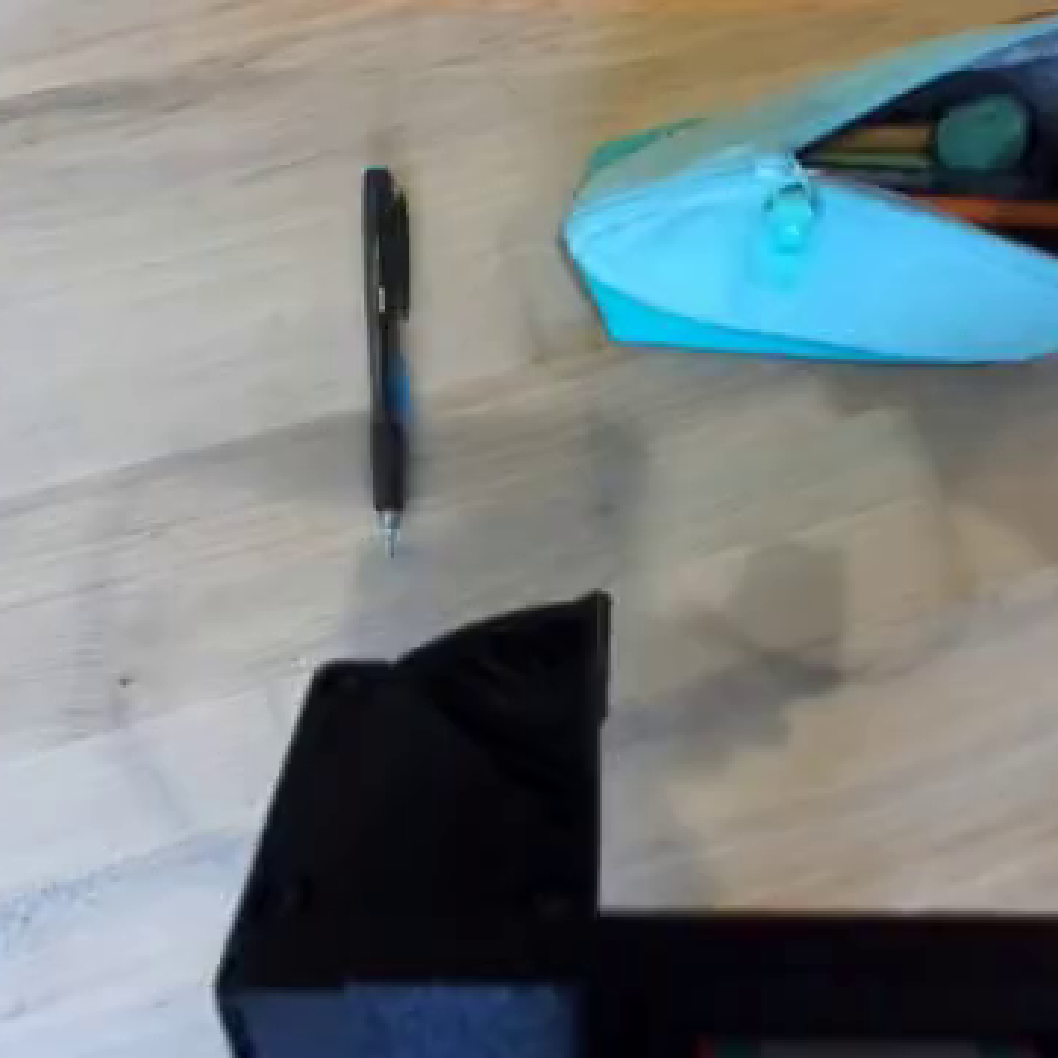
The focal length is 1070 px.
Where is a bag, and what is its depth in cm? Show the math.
Position in the image: (915, 265)
Opposite edges: (856, 72), (911, 361)
Size in pixels = √((911 − 856)² + (361 − 72)²) = 294 px
Real size ≈ 10.9 cm
Depth = focal length × real size / size in pixels = 1070 × 10.9 / 294 = 39.7 cm
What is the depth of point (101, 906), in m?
0.393
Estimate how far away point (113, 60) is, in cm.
38.8
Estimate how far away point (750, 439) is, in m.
0.436
